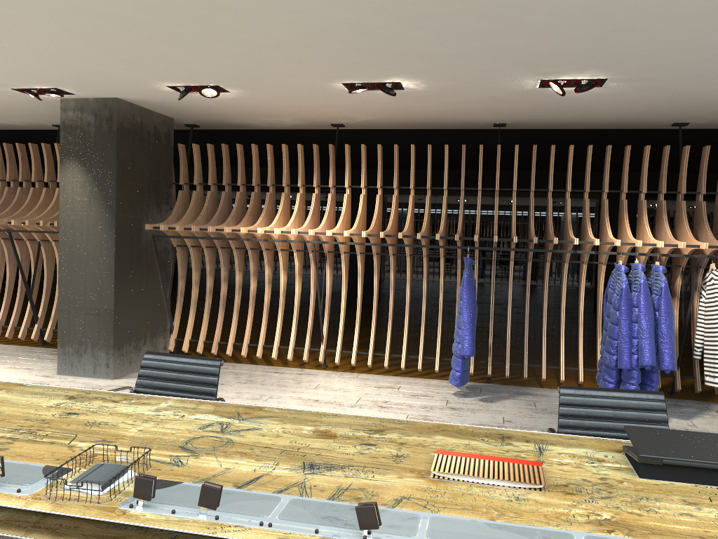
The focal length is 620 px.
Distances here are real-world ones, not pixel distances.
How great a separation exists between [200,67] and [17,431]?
3.23 meters

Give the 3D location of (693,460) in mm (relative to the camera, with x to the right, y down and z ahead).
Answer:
(1106, 666, 2054)

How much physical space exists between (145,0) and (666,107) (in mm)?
4602

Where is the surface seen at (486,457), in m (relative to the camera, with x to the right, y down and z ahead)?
(0.45, 0.70, 2.19)

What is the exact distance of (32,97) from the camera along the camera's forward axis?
6220mm

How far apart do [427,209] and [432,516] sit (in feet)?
16.8

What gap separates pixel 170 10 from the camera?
355 cm

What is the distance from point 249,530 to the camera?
5.42 feet

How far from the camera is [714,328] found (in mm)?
5480

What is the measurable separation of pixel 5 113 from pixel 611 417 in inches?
284

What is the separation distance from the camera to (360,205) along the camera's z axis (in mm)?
6873

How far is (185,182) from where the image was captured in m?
7.43

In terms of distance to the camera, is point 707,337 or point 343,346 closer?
point 707,337

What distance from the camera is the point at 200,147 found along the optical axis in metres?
10.6

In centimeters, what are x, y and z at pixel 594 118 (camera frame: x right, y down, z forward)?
(239, -143, 631)

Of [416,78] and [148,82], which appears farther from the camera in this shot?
[148,82]

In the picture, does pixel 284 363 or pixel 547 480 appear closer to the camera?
pixel 547 480

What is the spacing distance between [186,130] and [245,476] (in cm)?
755

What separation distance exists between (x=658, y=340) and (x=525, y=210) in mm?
7897

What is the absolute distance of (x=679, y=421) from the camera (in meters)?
5.39

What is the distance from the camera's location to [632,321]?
554 cm

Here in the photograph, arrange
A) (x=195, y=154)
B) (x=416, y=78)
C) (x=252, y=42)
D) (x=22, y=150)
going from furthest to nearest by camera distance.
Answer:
(x=22, y=150)
(x=195, y=154)
(x=416, y=78)
(x=252, y=42)

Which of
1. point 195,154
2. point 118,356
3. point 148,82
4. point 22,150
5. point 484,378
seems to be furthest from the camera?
point 22,150
